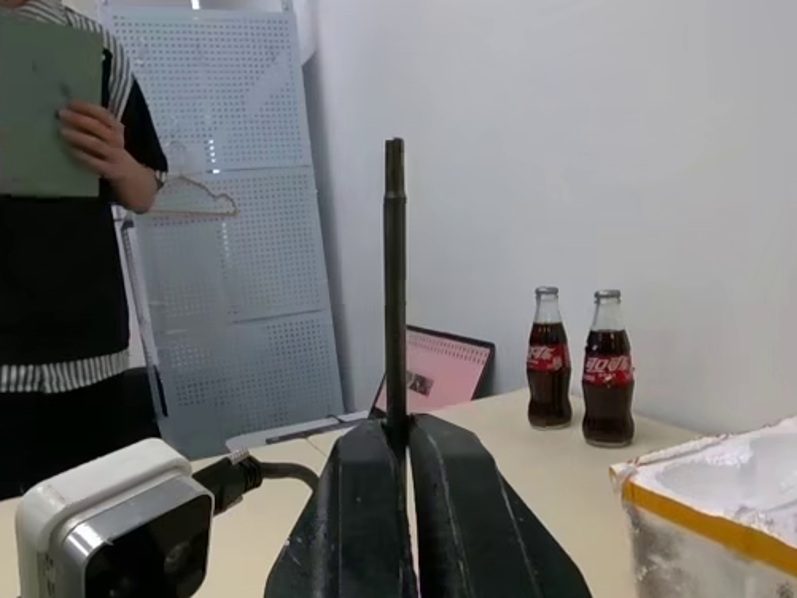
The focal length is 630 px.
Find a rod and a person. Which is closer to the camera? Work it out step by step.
Rod: pixel (395, 271), depth ≈ 10.0 cm
Person: pixel (8, 237), depth ≈ 87.7 cm
Comparison: 10.0 < 87.7
Closer to the camera: rod
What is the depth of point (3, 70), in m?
0.693
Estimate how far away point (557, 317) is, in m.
0.745
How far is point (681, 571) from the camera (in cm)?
36.3
